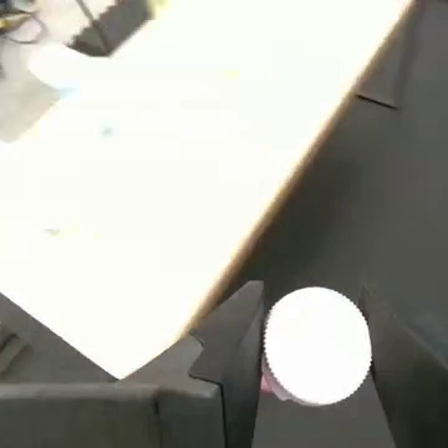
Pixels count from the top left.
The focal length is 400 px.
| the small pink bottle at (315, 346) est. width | 23 mm |
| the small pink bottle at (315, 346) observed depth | 82 mm |
